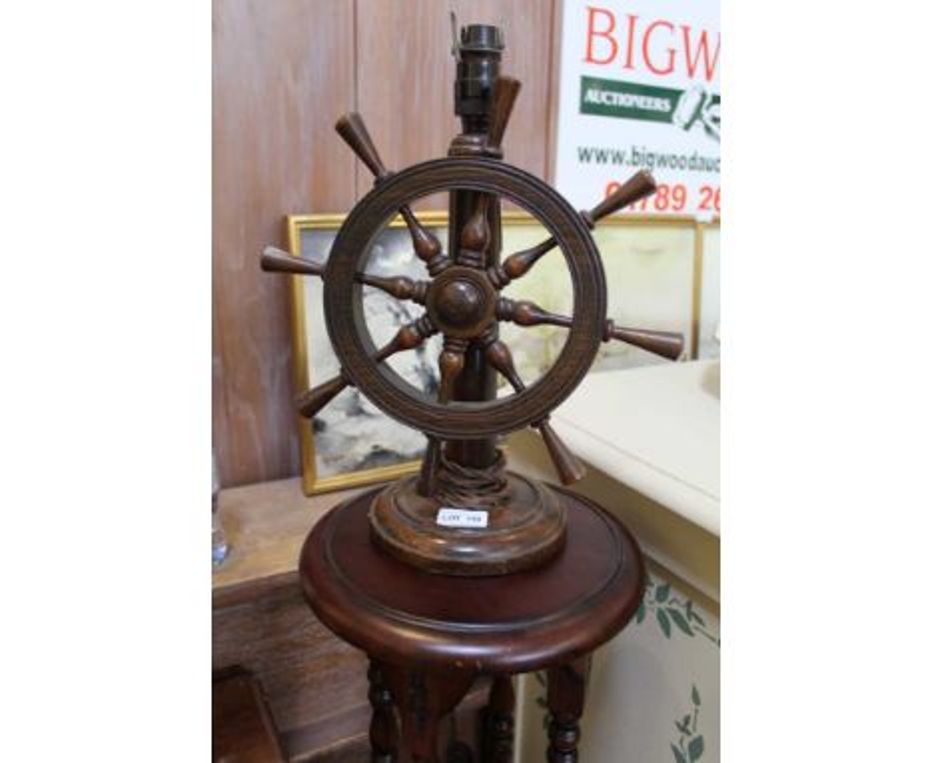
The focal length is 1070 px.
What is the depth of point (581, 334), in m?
0.876
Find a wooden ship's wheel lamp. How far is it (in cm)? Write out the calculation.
Position in the image: (469, 330)
Edge pixels: (466, 30), (469, 574)
Size in the image = sqrt((469 - 466)^2 + (574 - 30)^2) = 544 px
Actual size: about 45.2 cm
Depth = focal length * actual size / size in the image = 1070 * 45.2 / 544 = 88.9 cm
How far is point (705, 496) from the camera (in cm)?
100.7
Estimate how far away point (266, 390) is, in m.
1.272
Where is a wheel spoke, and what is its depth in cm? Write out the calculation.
Position in the image: (609, 328)
Edge pixels: (497, 306), (683, 348)
Size in the image = sqrt((683 - 497)^2 + (348 - 306)^2) = 191 px
Actual size: about 15.7 cm
Depth = focal length * actual size / size in the image = 1070 * 15.7 / 191 = 88.0 cm
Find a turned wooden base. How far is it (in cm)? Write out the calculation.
Position in the image: (469, 548)
Edge pixels: (372, 530), (563, 530)
Size in the image = 563 - 372 = 191 px
Actual size: about 16.3 cm
Depth = focal length * actual size / size in the image = 1070 * 16.3 / 191 = 91.3 cm
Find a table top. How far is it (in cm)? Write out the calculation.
Position in the image: (475, 604)
Edge pixels: (308, 596), (639, 596)
Size in the image = 639 - 308 = 331 px
Actual size: about 26.7 cm
Depth = focal length * actual size / size in the image = 1070 * 26.7 / 331 = 86.3 cm
